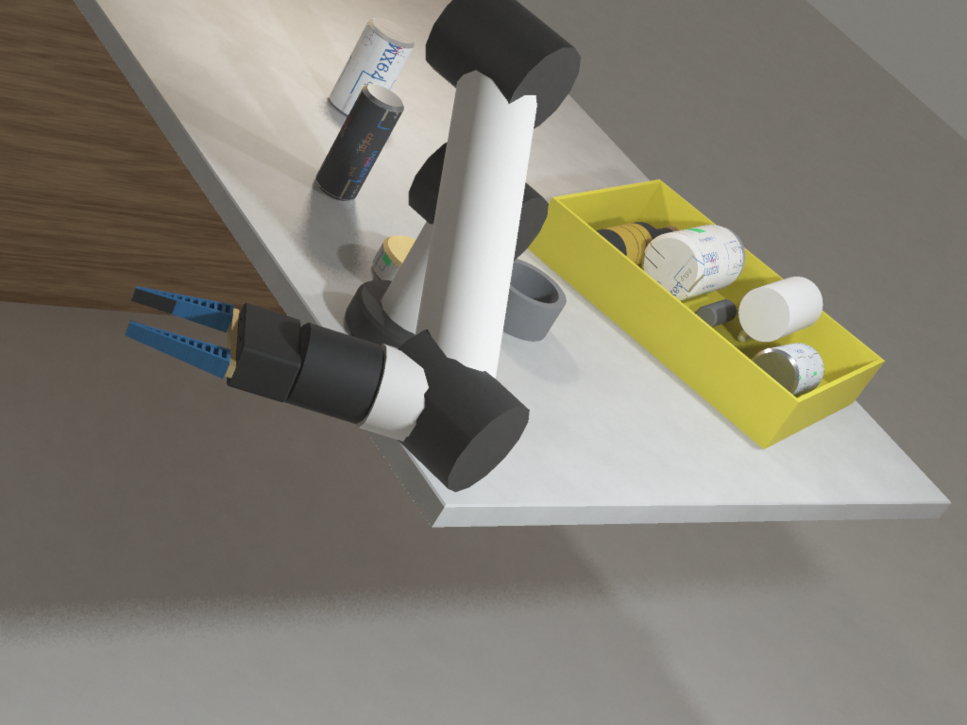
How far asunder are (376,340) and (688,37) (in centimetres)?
460.7

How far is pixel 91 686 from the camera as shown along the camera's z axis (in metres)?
2.200

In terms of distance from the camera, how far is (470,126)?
1.526 m

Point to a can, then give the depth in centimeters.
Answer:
(792, 366), 209.7 centimeters

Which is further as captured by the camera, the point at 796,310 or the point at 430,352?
the point at 796,310

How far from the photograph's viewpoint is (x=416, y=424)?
56.94 inches

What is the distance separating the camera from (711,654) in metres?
2.984

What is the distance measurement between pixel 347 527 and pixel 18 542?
58.0 centimetres

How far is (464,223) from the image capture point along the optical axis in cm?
149.7

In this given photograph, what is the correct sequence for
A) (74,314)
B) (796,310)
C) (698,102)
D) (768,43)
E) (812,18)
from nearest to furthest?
(796,310)
(74,314)
(698,102)
(768,43)
(812,18)

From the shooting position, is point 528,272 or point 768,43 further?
point 768,43

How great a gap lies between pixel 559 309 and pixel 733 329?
1.342ft

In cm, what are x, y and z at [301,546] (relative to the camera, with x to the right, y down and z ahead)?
(-27.8, 28.1, 265.3)

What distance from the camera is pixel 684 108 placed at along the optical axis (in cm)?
544.5

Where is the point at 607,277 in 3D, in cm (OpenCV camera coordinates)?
(15.3, -10.5, 213.3)

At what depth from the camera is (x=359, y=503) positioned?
2.821 metres

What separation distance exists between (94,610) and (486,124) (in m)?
1.092

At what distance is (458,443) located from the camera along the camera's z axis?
1.428 m
